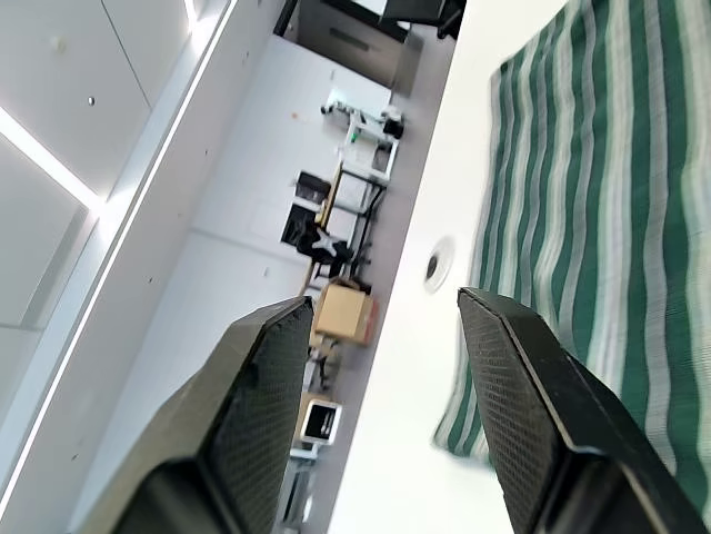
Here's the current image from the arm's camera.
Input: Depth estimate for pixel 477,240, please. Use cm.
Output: Around 34.1 cm.
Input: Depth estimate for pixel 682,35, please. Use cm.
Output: Around 17.1 cm.
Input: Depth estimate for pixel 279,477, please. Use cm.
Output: Around 7.4 cm.
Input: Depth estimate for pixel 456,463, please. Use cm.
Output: Around 26.3 cm.
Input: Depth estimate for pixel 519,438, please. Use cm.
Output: Around 6.5 cm.
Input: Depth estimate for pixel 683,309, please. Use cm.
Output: Around 14.1 cm.
